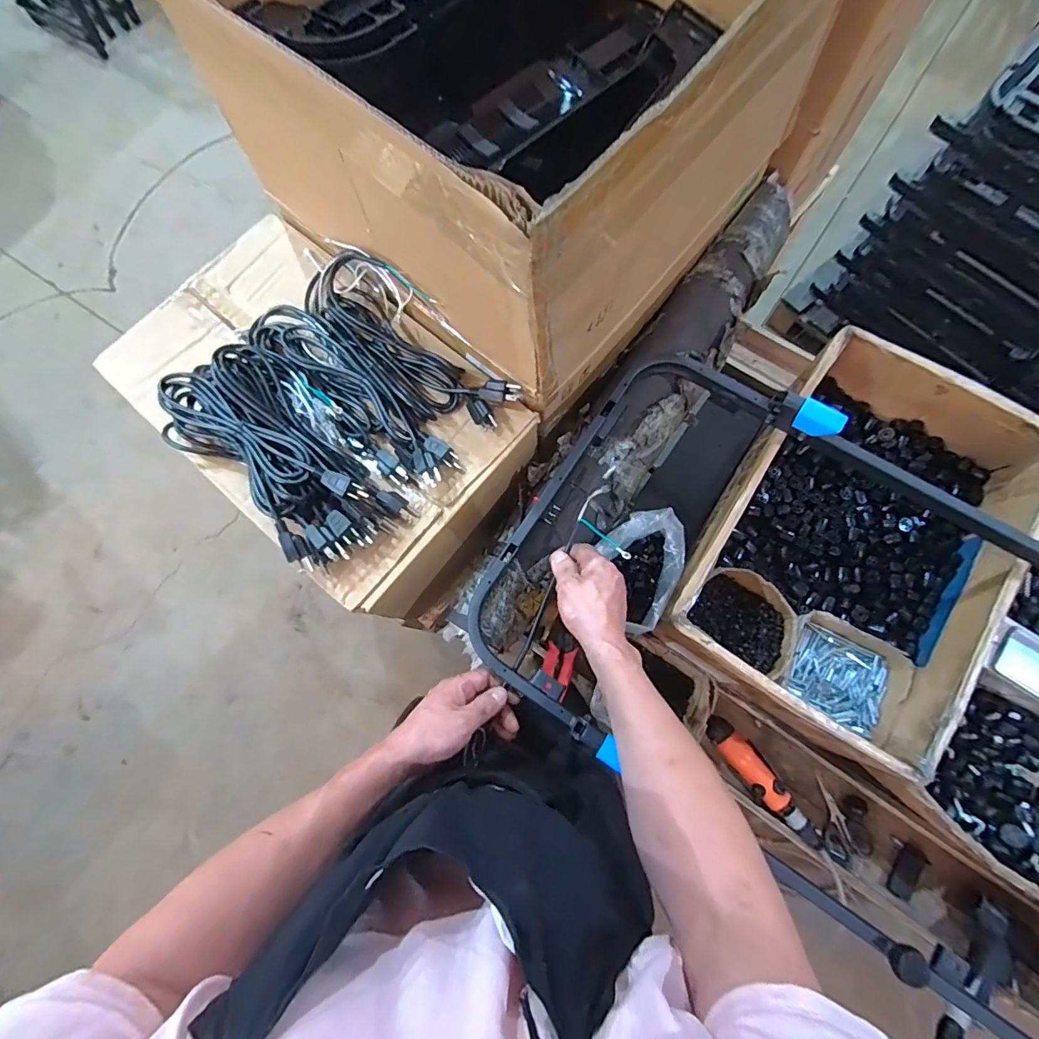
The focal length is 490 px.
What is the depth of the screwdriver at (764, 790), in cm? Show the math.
Opposite edges: (711, 716), (817, 849)
Real size across the line of sight ~ 25.9 cm
Apparent size = sqrt((817 - 711)**2 + (849 - 716)**2) = 170 px
Distance = focal length * real size / apparent size = 490 * 25.9 / 170 = 74.7 cm
